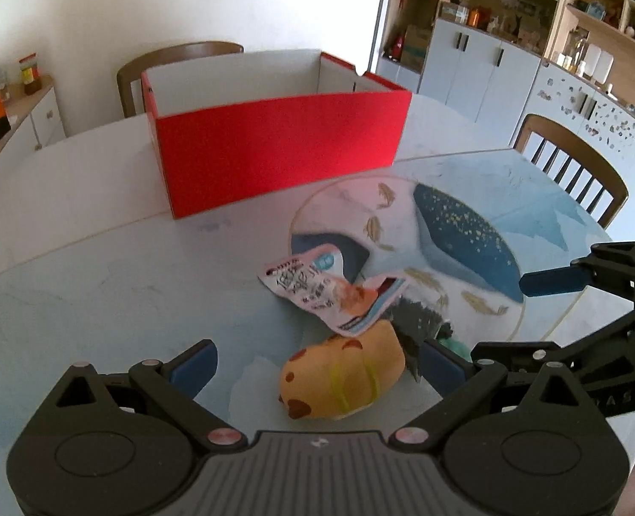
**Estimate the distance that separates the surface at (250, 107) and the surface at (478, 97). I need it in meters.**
approx. 2.384 meters

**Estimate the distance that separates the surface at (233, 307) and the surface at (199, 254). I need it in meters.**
approx. 0.064 meters

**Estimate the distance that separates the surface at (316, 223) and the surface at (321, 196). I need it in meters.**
approx. 0.046 meters

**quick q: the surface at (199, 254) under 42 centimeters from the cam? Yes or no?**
yes

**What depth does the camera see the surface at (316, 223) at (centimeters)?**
approx. 30.8 centimeters

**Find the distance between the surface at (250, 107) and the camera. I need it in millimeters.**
approx. 245 millimeters

